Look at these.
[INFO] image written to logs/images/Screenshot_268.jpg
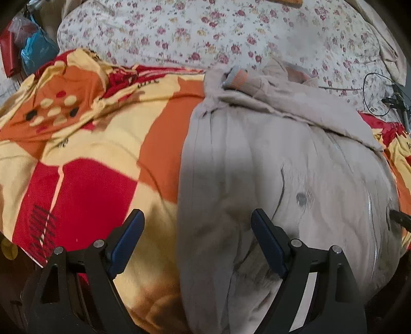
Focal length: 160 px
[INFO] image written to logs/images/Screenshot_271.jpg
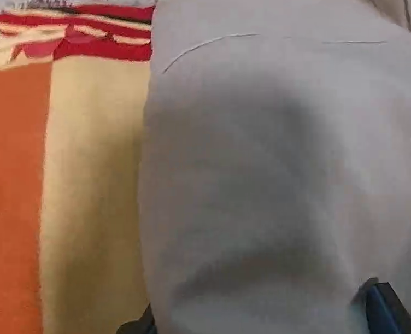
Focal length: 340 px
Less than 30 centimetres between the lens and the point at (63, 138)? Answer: Yep
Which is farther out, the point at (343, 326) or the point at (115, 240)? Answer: The point at (115, 240)
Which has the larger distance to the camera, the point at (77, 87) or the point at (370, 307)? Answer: The point at (77, 87)
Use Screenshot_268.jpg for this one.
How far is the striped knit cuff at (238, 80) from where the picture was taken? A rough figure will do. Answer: Approx. 21 centimetres
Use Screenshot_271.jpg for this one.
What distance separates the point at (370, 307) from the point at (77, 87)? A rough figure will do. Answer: Approx. 20 centimetres
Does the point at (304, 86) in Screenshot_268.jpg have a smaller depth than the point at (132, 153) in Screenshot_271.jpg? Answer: Nope
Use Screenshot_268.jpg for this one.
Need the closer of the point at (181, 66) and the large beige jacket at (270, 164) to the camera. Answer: The large beige jacket at (270, 164)
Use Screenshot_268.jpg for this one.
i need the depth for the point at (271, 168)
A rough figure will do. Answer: Approx. 15 centimetres
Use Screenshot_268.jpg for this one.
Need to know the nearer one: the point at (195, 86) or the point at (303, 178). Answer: The point at (303, 178)
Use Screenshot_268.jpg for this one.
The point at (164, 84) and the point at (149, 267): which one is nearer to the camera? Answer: The point at (149, 267)
